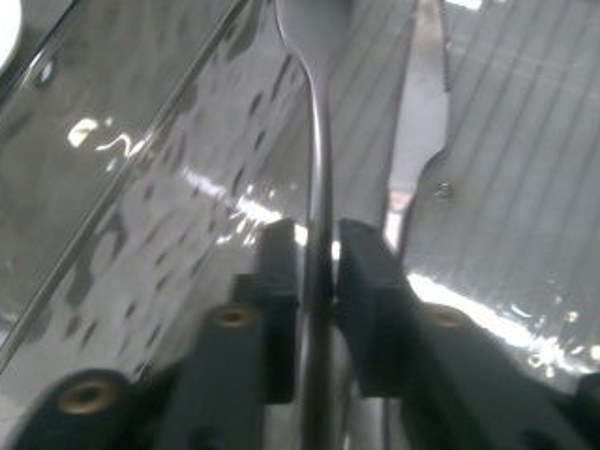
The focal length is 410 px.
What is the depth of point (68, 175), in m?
0.142
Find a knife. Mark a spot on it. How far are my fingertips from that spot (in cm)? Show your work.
Where the fingertips would meet: at (313, 248), depth ≈ 11.2 cm
Knife: at (422, 117), depth ≈ 17.6 cm
Ahead = object depth - fingertip depth = 17.6 - 11.2 = 6.4 cm
Right of the fingertips ≈ 5.3 cm
Down from the fingertips ≈ -5.3 cm
Total distance = sqrt(ahead^2 + right^2 + down^2) = sqrt(6.4^2 + 5.3^2 + (-5.3)^2) = 9.9 cm
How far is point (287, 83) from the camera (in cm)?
16.5
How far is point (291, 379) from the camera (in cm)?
7.2
